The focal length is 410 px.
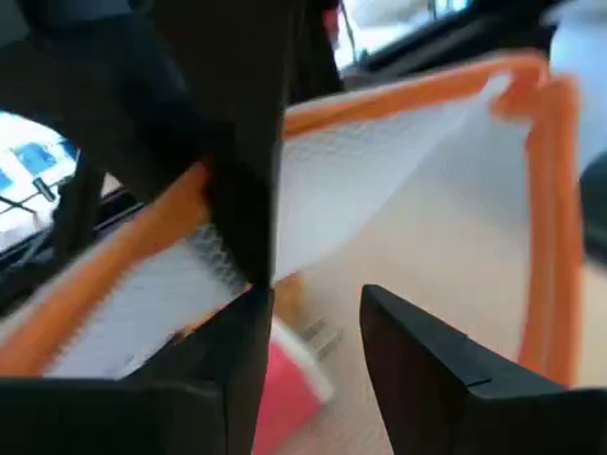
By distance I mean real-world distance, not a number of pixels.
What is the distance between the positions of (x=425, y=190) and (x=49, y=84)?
26.9 centimetres

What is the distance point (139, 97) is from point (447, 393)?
77 mm

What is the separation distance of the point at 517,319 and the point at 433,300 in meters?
0.041

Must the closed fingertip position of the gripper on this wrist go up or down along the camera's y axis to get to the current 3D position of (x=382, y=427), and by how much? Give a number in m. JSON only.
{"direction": "down", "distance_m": 0.062}

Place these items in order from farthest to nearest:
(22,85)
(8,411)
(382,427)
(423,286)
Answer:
(423,286) > (382,427) > (22,85) > (8,411)

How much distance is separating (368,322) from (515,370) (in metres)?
0.037

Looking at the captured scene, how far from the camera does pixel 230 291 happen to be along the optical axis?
0.107 metres

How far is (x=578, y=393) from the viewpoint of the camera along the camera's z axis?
39 mm

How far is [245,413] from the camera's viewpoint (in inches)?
2.81

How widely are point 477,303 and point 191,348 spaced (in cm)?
17.9

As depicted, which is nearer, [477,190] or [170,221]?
[170,221]

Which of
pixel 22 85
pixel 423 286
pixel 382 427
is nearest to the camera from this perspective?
pixel 22 85

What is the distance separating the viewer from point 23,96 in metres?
0.079

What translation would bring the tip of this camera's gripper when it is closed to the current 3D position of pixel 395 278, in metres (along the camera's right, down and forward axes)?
(0.050, 0.010, 0.134)

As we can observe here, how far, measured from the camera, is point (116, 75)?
7.8 centimetres

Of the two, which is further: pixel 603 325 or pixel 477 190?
pixel 477 190

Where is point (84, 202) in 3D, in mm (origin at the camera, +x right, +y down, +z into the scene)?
(-143, -16, 257)

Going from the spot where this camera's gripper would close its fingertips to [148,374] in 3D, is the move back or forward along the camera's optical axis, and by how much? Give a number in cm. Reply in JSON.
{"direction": "back", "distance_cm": 5.3}

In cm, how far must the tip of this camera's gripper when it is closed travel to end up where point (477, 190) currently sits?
21.6

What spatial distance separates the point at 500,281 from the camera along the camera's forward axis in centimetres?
21.7

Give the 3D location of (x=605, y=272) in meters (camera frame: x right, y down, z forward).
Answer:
(0.144, 0.022, 0.203)

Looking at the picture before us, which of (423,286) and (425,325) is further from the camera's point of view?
(423,286)

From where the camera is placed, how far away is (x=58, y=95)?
7.8cm

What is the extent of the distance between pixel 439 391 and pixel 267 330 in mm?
38

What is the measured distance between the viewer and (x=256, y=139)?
76 mm

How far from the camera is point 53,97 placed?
0.079 meters

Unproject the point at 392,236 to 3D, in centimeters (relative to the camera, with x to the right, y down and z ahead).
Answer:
(5.8, 0.6, 27.6)
